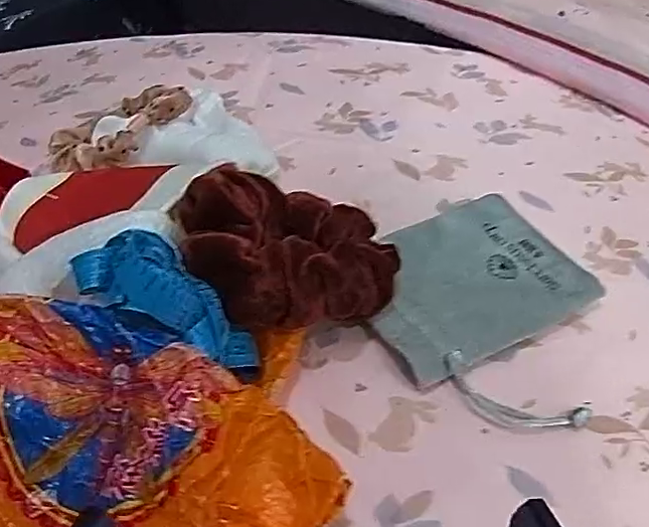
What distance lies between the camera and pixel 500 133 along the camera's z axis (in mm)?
344

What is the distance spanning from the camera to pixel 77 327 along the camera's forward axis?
15.8 cm

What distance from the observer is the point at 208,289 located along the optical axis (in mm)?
180

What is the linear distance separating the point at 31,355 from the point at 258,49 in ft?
1.035

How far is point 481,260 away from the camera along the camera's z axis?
26.2cm

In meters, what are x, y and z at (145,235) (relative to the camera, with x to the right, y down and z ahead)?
(-0.050, -0.008, 0.169)

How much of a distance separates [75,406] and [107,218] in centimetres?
7.5

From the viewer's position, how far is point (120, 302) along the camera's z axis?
15.8 centimetres

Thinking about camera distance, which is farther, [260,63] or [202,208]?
[260,63]

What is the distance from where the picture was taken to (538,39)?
0.388 meters

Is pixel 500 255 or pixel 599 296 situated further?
pixel 500 255

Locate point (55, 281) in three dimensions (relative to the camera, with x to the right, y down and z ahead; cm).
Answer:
(-8.3, 0.4, 18.2)

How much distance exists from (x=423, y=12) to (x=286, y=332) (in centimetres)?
31.8

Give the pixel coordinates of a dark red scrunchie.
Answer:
[283, 253]

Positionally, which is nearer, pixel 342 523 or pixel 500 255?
pixel 342 523

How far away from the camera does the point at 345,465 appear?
0.643 feet

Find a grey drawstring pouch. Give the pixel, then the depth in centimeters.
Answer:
(484, 284), 25.0 centimeters

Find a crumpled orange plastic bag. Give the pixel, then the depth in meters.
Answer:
[112, 445], 0.148 meters

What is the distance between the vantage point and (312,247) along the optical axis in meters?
0.208

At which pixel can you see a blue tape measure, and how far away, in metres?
[152,284], 0.160 metres

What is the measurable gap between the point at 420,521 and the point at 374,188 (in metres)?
0.169
